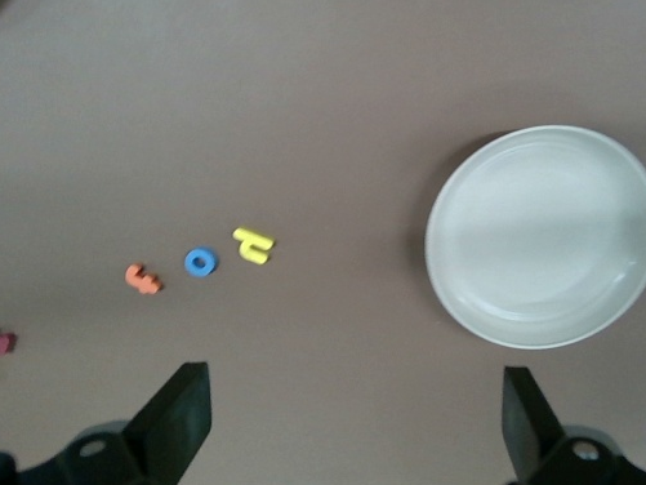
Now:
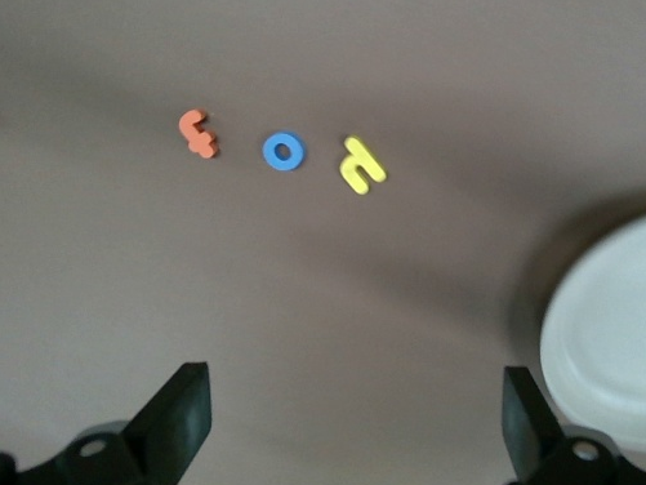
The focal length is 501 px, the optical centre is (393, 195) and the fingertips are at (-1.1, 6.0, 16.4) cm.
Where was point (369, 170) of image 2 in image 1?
[260, 244]
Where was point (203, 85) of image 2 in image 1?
[129, 247]
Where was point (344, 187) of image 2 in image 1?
[251, 264]
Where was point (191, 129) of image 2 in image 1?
[136, 279]
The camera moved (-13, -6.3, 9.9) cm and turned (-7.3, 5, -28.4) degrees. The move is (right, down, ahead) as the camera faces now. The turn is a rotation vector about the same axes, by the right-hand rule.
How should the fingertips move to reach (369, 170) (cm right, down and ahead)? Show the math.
Same point in image 1: (260, 244)
Lens distortion: small
Without the rotation = (260, 244) rotated by (7.3, -5, 28.4) degrees = (221, 101)
Disparity in x = 221 - 369 = -148 px
Pixels from centre = 221 - 393 = -172 px
Depth = (focal length × move right - pixels from centre × move ahead) / disparity = (501 × (-13) - (-172) × 9.9) / (-148) = (-6513 - (-1702.8)) / (-148) = -4810.2 / (-148) = 32.5 cm
Right of the camera = (x - centre x) × depth / focal length = (369 - 393) × 32.5 / 501 = -1.6 cm
Down from the camera = (y - centre y) × depth / focal length = (170 - 195) × 32.5 / 501 = -1.6 cm
Offset = (right, down, depth) - fingertips = (-1.6, -1.6, 32.5) - (-1.1, 6.0, 16.4) = (-0.5, -7.6, 16.1) cm
Between the fingers? no
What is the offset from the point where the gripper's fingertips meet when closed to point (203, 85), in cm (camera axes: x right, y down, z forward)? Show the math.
Same point in image 1: (129, 247)
Lens distortion: small
Without the rotation = (129, 247) rotated by (7.3, -5, 28.4) degrees = (92, 35)
Disparity in x = 92 - 203 = -111 px
Pixels from centre = 92 - 393 = -301 px
Depth = (focal length × move right - pixels from centre × move ahead) / disparity = (501 × (-13) - (-301) × 9.9) / (-111) = (-6513 - (-2979.9)) / (-111) = -3533.1 / (-111) = 31.8 cm
Right of the camera = (x - centre x) × depth / focal length = (203 - 393) × 31.8 / 501 = -12.1 cm
Down from the camera = (y - centre y) × depth / focal length = (85 - 195) × 31.8 / 501 = -7.0 cm
Offset = (right, down, depth) - fingertips = (-12.1, -7.0, 31.8) - (-1.1, 6.0, 16.4) = (-11.0, -13.0, 15.4) cm
Between the fingers? no
